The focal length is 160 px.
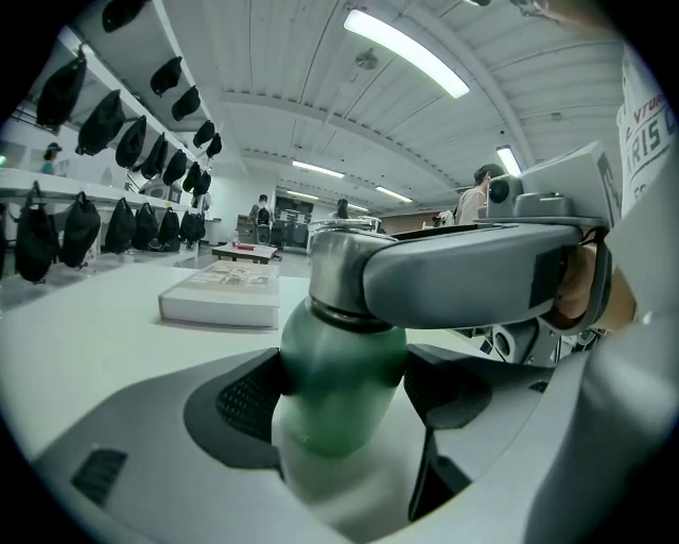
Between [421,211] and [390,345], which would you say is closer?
[390,345]

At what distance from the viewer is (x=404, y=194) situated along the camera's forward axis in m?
4.32

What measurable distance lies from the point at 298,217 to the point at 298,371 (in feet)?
16.95

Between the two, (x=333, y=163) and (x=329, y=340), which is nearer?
(x=329, y=340)

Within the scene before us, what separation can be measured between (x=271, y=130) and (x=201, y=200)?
2.32 metres

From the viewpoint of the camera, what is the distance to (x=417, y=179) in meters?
3.42

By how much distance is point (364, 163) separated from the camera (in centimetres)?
330.0

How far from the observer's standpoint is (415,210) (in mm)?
4369

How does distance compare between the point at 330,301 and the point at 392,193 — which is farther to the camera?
the point at 392,193

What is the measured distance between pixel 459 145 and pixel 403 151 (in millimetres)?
984

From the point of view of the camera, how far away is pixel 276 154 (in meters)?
3.36

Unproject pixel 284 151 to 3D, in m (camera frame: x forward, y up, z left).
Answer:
(3.189, 2.807, 1.326)

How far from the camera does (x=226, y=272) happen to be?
0.29 meters

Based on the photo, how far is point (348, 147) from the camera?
2.75 metres

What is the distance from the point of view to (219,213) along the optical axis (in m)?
3.87

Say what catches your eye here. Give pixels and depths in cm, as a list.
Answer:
- pale green bottle (340,387): 7.4 cm
- lid (332,272): 7.2 cm

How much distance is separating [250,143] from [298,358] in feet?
14.76

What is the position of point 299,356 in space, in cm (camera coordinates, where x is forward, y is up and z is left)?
(8.0, -4.8, 2.2)
